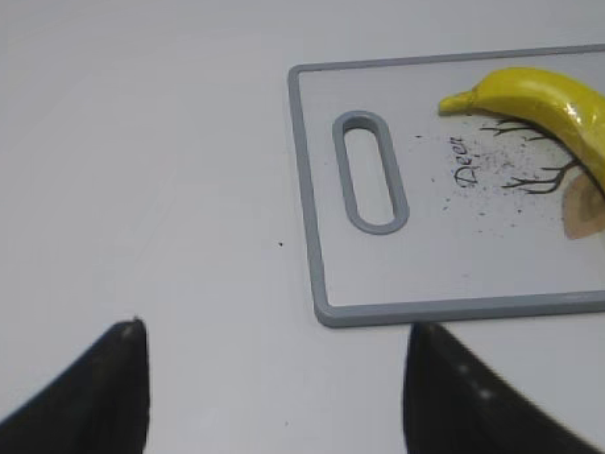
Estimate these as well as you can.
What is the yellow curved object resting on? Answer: It is resting on a white board with a grey rim.
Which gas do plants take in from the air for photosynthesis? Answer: Carbon dioxide
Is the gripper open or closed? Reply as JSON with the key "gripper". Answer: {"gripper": "open"}
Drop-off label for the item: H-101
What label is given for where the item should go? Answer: H-101
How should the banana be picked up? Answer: Gently, around its middle
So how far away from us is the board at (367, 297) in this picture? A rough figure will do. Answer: ~378 mm.
